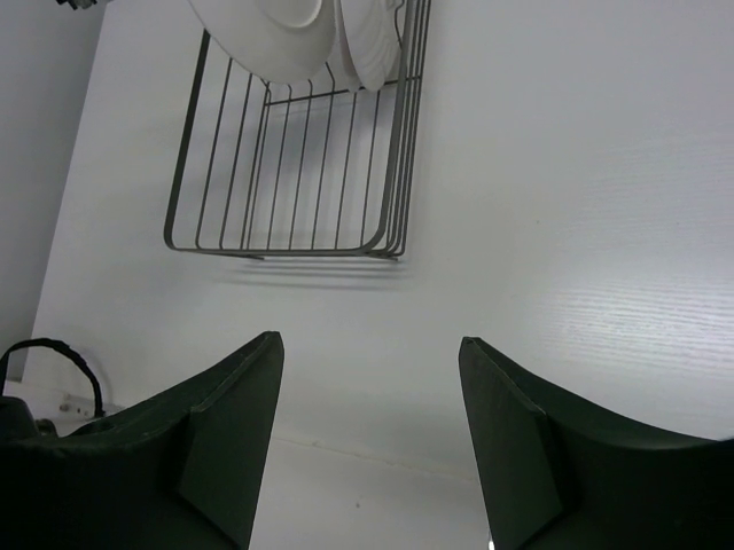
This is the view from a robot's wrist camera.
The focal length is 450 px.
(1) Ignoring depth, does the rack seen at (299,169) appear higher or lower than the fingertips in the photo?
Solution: Higher
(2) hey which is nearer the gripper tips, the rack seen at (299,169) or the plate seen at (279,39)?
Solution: The plate
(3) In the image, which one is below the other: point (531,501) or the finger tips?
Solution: Point (531,501)
